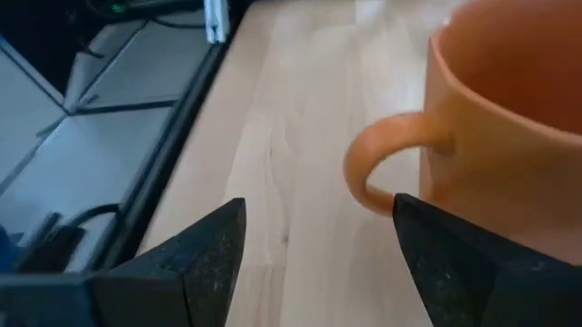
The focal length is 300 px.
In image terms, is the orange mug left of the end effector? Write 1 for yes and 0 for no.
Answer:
0
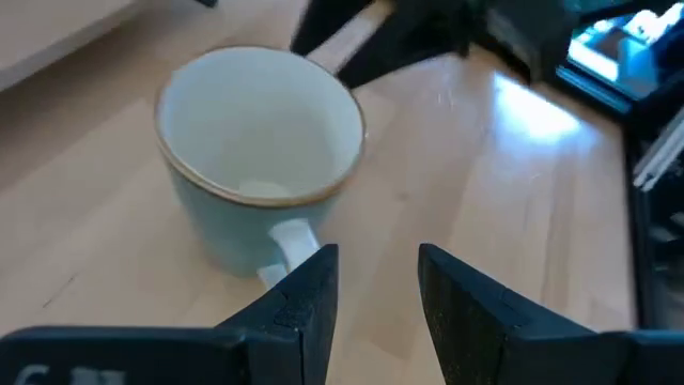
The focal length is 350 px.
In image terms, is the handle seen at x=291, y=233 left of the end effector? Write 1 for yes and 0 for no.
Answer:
1
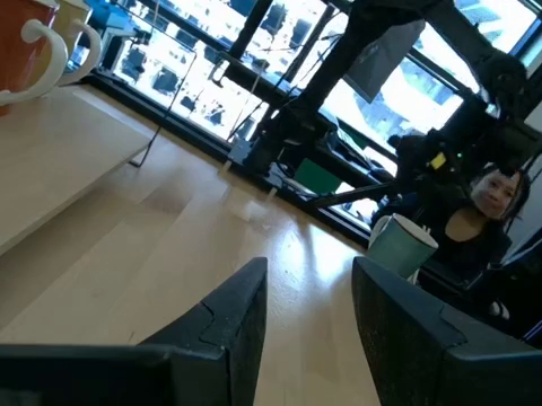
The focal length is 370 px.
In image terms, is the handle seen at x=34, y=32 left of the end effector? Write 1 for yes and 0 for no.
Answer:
1
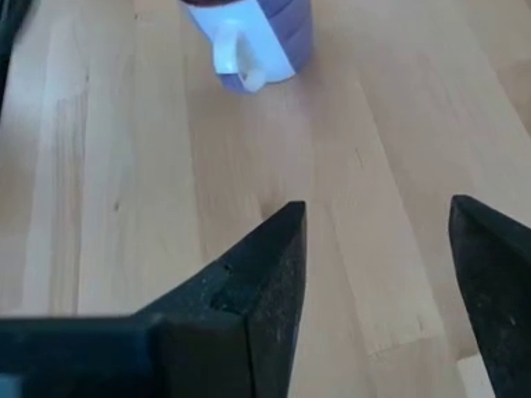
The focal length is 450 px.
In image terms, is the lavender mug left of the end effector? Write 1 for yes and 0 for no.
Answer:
1
